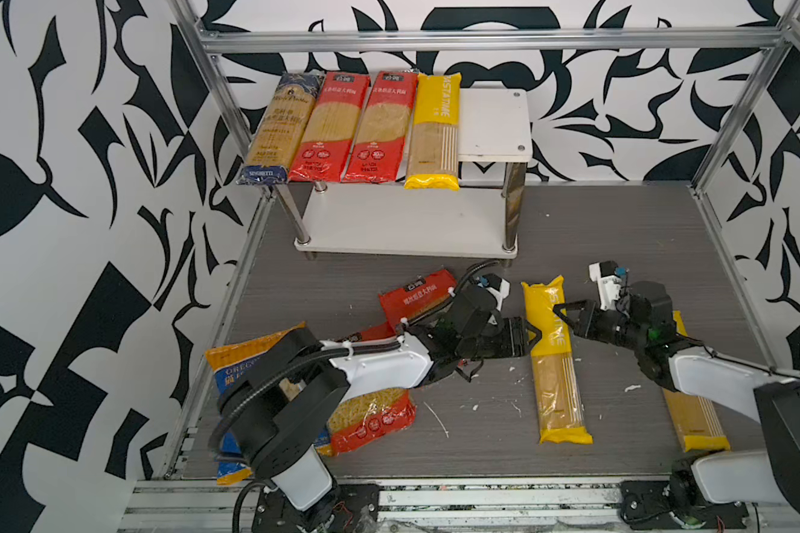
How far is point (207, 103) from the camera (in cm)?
102.0
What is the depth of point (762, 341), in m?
1.002
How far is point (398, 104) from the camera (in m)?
0.861
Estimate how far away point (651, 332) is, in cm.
72.0
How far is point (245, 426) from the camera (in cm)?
45.1
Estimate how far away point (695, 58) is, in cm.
101.6
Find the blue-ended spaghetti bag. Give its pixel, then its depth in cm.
(278, 134), 80.1 cm
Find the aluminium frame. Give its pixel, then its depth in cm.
(219, 40), 94.6 cm
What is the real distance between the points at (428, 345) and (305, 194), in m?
0.634
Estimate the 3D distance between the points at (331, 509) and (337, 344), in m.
0.321
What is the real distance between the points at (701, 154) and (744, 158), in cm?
13.4
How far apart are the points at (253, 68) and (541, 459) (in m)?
1.003
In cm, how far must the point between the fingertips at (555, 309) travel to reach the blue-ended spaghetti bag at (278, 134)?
60.7
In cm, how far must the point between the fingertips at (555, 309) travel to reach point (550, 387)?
14.7
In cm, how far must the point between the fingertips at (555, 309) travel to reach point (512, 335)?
16.6
